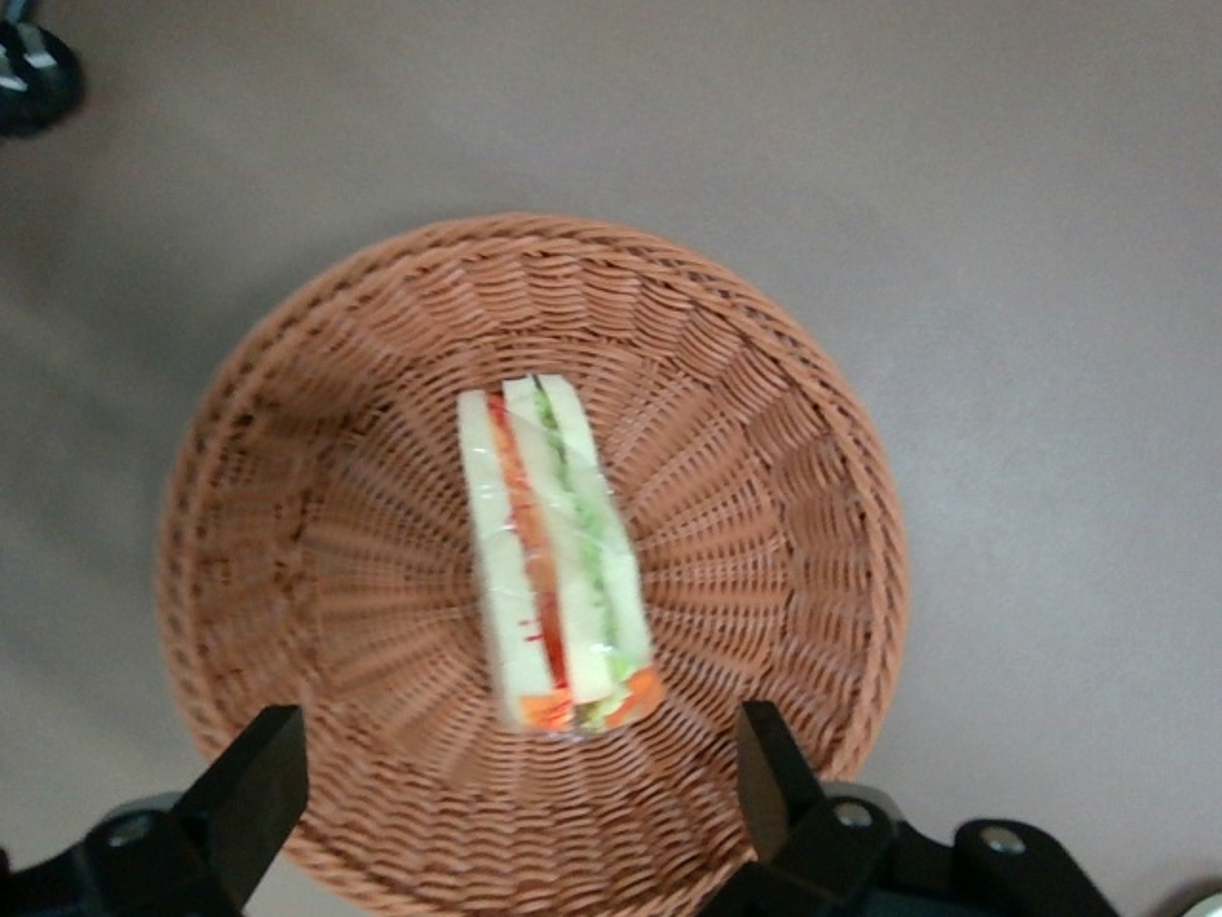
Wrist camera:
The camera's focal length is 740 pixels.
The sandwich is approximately 50mm in width.
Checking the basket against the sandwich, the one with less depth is the sandwich.
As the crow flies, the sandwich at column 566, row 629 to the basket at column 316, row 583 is 158mm.
